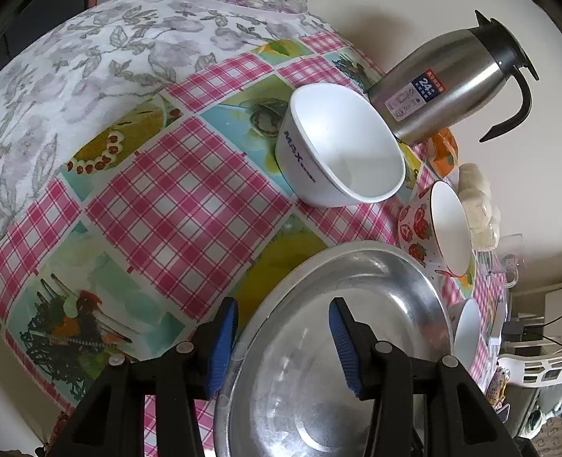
Input: Estimate the extra distance from the camera to pixel (438, 172) compared with pixel (400, 333). Measure in cm. No need to be exact. Leave out the unit.
Output: 13
Input: Camera distance of pixel (206, 216) in cm? No need to be exact. Leave out the unit.
Output: 17
Input: Does pixel (374, 345) lie farther from the camera than pixel (180, 128)?
Output: no
Input: What's the depth to pixel (135, 84) in cm? No need to be exact. Leave out the unit.
Output: 16
Input: How long would a straight line from pixel (180, 128) to pixel (206, 216) be in cm? No need to be exact. Leave out the unit.
Output: 8
Input: Range to pixel (241, 209) in cm? No need to be exact. Leave out the unit.
Output: 18
